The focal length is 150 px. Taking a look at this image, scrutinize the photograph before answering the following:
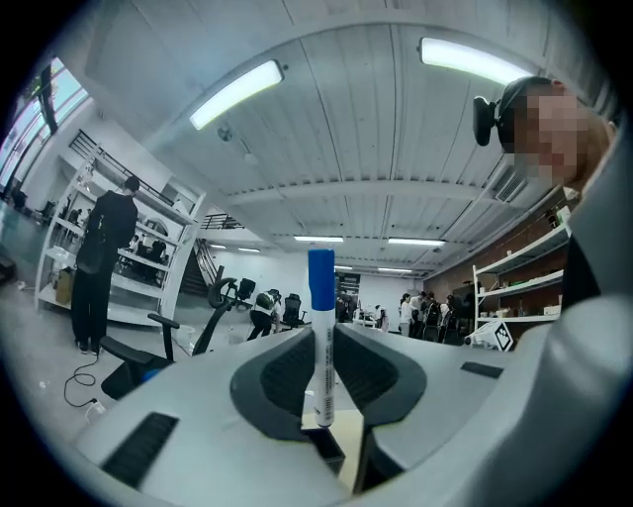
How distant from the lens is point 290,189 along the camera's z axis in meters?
2.41

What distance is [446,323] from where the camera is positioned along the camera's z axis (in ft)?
8.06

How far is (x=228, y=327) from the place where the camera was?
9.836ft

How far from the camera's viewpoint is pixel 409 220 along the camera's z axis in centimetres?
274.9

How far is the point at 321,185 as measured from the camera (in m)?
2.24

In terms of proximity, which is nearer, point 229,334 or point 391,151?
point 391,151

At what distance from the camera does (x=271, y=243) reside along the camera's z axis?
4654 mm

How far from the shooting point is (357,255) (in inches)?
205.20

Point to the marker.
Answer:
(321, 341)

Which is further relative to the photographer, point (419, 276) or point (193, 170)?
point (419, 276)

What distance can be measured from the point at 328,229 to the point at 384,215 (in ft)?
4.71

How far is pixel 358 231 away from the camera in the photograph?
3.58 meters

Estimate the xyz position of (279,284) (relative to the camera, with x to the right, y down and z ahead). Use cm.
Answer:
(-135.2, 115.8, 499.6)

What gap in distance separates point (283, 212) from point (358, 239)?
6.728 ft

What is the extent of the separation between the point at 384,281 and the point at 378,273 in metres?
0.39

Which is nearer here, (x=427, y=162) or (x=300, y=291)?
(x=427, y=162)

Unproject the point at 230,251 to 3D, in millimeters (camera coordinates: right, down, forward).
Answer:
(-3682, -6, 5760)

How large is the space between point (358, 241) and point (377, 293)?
264.4 centimetres
